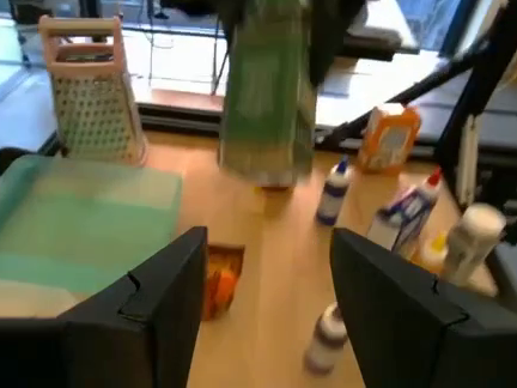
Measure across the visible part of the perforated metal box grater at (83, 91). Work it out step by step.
True size ≈ 11.5 cm
Opposite edges: (53, 97), (130, 83)
Size in pixels = sqrt((130 - 53)^2 + (97 - 83)^2) = 78 px
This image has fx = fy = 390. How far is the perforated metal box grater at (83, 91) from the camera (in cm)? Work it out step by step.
Distance from the camera = focal length * true size / size in pixels = 390 * 11.5 / 78 = 57.5 cm
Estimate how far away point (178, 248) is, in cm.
8.9
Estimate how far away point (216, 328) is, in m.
0.46
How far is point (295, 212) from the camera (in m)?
0.63
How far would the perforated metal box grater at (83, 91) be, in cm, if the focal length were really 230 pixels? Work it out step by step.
Distance from the camera = focal length * true size / size in pixels = 230 * 11.5 / 78 = 33.9 cm
